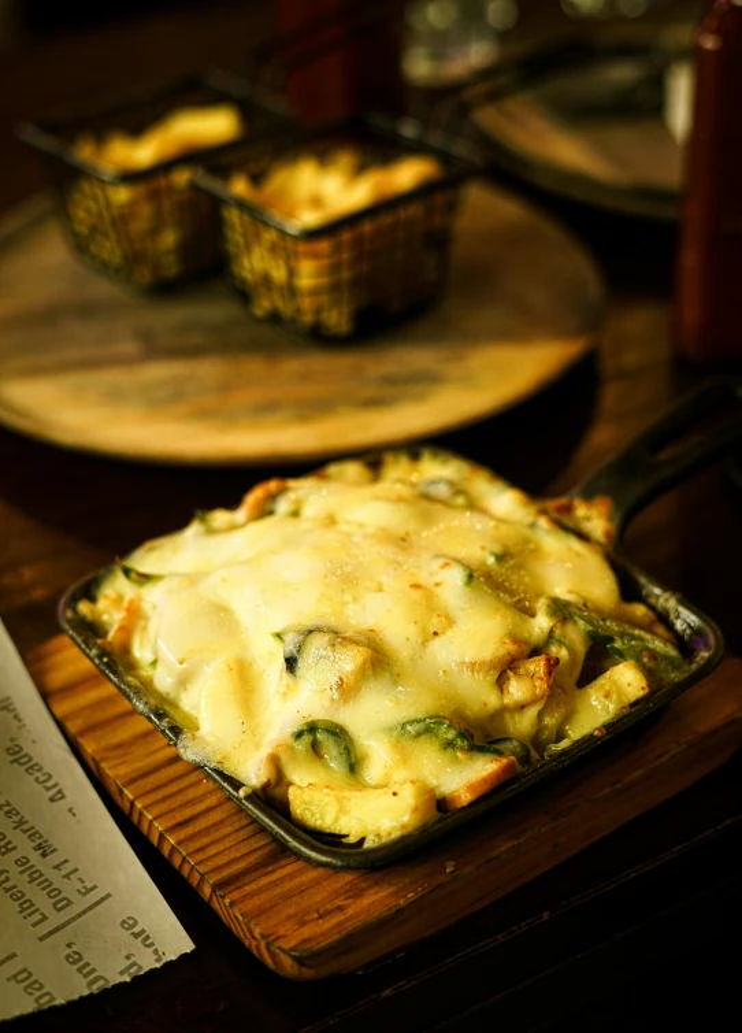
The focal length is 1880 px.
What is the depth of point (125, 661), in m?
0.589
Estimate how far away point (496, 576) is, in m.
0.590
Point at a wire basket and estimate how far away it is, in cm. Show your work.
Pixel: (348, 245)
Edges: (225, 256), (455, 207)
Span in pixels = sqrt((455 - 225)**2 + (256 - 207)**2) = 235 px
Actual span ~ 10.2 cm
Distance from the camera = focal length * actual span / span in pixels = 1880 * 10.2 / 235 = 81.6 cm
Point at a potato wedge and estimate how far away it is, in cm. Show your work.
Pixel: (363, 810)
Edges: (289, 807), (436, 810)
Span in pixels = sqrt((436 - 289)**2 + (810 - 807)**2) = 147 px
Actual span ~ 4.1 cm
Distance from the camera = focal length * actual span / span in pixels = 1880 * 4.1 / 147 = 52.4 cm
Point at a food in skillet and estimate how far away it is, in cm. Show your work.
Pixel: (384, 639)
Edges: (104, 643), (671, 635)
Span in pixels = sqrt((671 - 104)**2 + (643 - 635)**2) = 567 px
Actual span ~ 17.3 cm
Distance from the camera = focal length * actual span / span in pixels = 1880 * 17.3 / 567 = 57.4 cm
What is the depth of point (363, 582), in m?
0.580
